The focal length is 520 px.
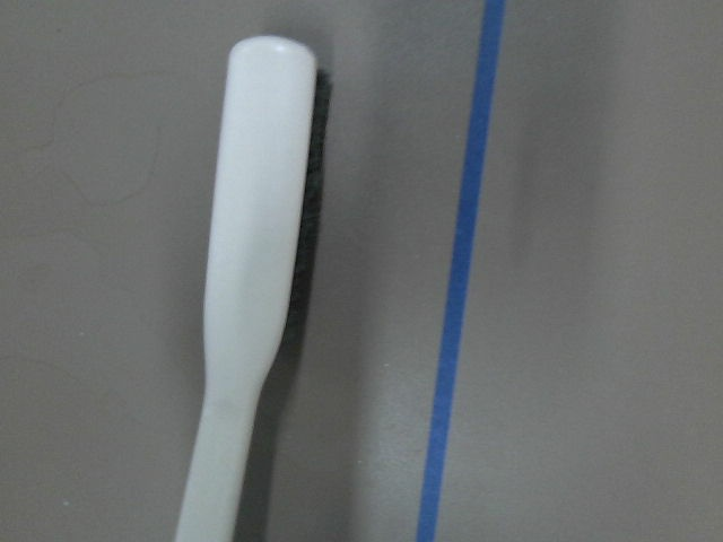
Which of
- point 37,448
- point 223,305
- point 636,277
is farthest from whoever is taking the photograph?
point 37,448

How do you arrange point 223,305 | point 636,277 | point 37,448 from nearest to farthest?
point 223,305 < point 636,277 < point 37,448

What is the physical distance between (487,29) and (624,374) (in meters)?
0.20

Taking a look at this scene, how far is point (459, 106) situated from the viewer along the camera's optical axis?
0.933 feet

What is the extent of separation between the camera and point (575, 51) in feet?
0.92

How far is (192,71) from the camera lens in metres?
0.29

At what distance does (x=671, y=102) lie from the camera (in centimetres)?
27.9

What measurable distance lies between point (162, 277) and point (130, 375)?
6.2 cm

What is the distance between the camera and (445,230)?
29.2 cm

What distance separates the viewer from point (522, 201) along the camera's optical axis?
28.8cm

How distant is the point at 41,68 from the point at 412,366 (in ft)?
0.88

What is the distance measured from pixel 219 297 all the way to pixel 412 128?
0.451 feet

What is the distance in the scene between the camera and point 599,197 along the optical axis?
286mm

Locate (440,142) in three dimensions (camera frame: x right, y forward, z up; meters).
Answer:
(0.042, 0.287, 0.070)

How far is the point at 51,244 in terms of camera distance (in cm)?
30.3

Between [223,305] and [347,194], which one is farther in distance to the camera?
[347,194]

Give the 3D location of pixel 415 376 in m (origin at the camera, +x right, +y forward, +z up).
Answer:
(0.030, 0.301, -0.062)

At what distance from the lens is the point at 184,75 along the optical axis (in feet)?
0.95

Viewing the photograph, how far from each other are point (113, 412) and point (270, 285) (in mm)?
143

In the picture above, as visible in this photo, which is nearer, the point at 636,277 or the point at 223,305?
the point at 223,305

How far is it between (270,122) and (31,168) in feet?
0.52

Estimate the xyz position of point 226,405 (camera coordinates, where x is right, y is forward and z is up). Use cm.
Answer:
(-6.6, 25.1, -6.6)

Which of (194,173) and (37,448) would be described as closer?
(194,173)
